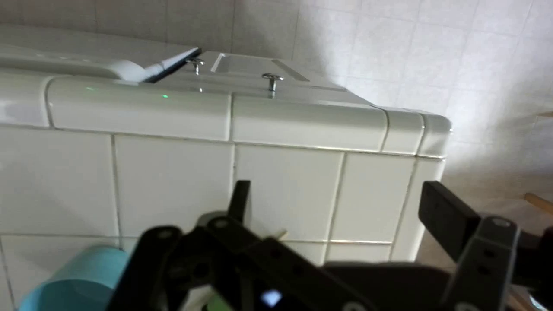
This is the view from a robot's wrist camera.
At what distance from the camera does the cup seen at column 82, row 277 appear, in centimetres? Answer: 26.6 cm
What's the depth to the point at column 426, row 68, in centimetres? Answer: 130.7 cm
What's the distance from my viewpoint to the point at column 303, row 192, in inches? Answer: 13.1 in
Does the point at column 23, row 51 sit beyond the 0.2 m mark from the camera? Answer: Yes
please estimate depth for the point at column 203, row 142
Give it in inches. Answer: 11.8 in
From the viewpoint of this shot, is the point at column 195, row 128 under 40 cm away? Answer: Yes
